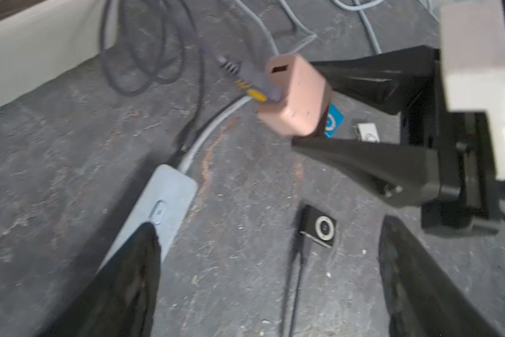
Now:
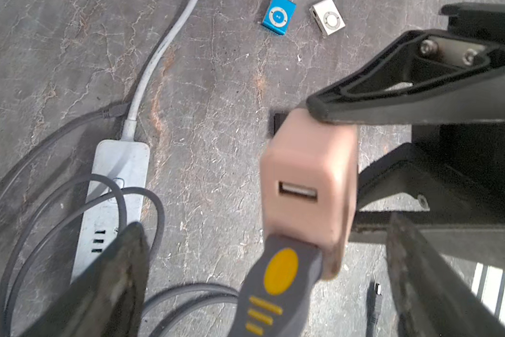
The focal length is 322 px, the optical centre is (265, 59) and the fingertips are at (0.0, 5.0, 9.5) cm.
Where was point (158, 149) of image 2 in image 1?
[198, 195]
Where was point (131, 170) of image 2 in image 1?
[177, 199]
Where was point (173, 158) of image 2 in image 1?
[207, 209]
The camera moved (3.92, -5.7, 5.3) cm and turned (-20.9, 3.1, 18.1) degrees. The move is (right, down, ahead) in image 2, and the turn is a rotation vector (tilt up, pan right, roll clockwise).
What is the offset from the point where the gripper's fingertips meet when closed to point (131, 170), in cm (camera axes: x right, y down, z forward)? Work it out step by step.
In image 1: (177, 199)
Lens distortion: small
Corrected for the turn = (177, 199) rotated by (20.9, -3.1, -18.1) degrees = (194, 97)
Disparity in y = 97 - 170 = -73 px
Pixels from centre = 97 - 59 = 38 px
Depth = (focal length × move down - pixels from centre × move ahead) / disparity = (322 × (-5.7) - 38 × 5.3) / (-73) = (-1835.4 - 201.4) / (-73) = -2036.8 / (-73) = 27.9 cm
Right of the camera ≈ -11.6 cm
Down from the camera ≈ 9.0 cm
Offset = (right, down, depth) - fingertips = (-11.6, 9.0, 27.9) - (0.0, 5.0, 9.5) = (-11.6, 4.0, 18.4) cm
Would closing now pinch that exact spot? no
